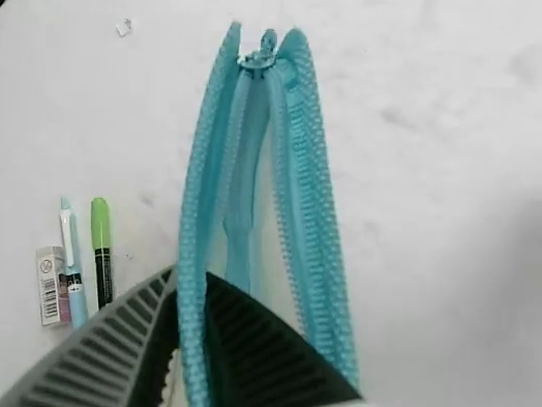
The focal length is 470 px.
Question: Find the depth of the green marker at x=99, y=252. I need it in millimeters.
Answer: 351 millimeters.

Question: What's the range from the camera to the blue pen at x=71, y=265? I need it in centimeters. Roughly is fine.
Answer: The depth is 36 centimeters.

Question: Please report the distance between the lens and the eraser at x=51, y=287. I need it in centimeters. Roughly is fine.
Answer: About 35 centimeters from the camera.

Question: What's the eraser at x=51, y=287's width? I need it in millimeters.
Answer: Something like 21 millimeters.

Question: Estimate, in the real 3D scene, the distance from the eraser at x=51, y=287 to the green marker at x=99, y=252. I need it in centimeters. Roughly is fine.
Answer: ~5 centimeters

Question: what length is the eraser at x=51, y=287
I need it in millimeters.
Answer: around 58 millimeters

